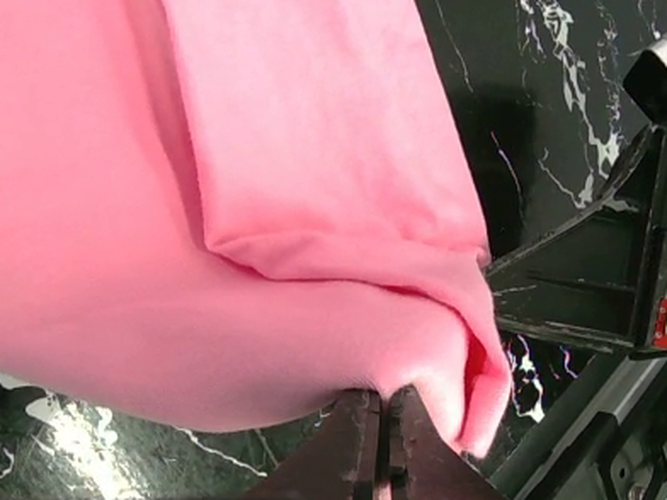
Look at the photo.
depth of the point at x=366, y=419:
11.4 cm.
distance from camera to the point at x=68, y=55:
20.8 cm.
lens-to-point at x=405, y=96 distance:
28.0 cm.
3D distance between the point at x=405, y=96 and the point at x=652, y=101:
13.3 cm.
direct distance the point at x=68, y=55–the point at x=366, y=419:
15.3 cm.
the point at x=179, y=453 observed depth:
22.6 cm.
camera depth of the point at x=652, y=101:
31.9 cm.
